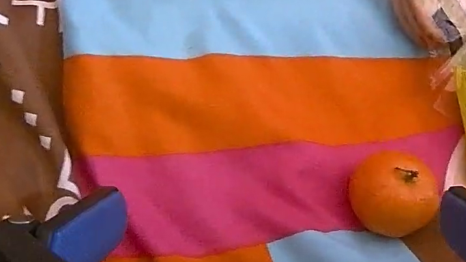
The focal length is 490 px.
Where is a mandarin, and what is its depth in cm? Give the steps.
Position in the image: (393, 193)
Edges: (393, 151), (393, 238)
Span in pixels = 238 - 151 = 87 px
Real span ≈ 3.4 cm
Depth = focal length × real span / span in pixels = 490 × 3.4 / 87 = 19.1 cm
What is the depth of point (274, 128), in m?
0.20
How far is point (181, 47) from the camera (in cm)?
19.9
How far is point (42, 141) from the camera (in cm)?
14.9
